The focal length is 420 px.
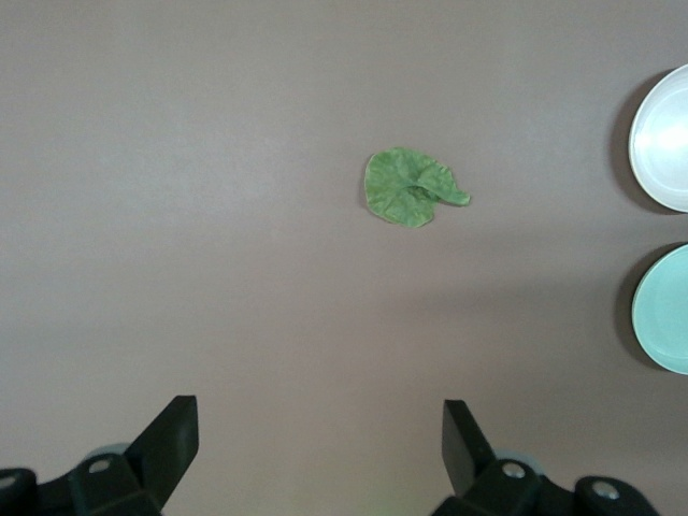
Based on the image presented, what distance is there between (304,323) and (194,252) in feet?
0.63

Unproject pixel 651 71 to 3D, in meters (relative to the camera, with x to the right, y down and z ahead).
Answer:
(0.415, -0.260, 0.563)

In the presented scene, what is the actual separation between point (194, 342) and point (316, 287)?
204 millimetres

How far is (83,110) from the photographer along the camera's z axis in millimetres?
578

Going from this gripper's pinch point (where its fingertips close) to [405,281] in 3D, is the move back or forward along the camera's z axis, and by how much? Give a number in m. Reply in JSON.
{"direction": "forward", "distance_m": 0.442}

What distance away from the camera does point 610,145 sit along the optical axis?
576mm

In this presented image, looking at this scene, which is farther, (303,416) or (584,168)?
(303,416)

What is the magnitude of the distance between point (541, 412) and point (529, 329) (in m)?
0.13

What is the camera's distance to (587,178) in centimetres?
58.3

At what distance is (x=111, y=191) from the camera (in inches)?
23.36

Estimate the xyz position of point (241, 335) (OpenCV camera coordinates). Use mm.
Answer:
(-158, 109, 622)

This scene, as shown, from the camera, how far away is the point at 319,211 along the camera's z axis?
59.4cm

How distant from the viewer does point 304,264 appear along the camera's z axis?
0.60 meters

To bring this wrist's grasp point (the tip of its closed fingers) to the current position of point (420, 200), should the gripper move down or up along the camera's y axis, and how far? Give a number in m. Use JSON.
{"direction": "up", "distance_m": 0.150}

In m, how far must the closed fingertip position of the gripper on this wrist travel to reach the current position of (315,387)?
0.49

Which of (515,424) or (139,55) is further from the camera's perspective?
(515,424)

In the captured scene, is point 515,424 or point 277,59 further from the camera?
point 515,424

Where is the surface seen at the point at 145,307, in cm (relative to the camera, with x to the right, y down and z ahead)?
(-30.0, 6.8, 61.8)

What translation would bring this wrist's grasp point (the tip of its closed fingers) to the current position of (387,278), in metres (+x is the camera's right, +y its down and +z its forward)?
(0.069, -0.039, 0.443)

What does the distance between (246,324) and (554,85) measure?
549mm

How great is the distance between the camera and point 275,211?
0.59 m

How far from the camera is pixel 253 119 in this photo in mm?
577

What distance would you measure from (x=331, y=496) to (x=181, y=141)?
1.917ft

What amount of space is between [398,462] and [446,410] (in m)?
0.57

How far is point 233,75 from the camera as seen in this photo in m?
0.57
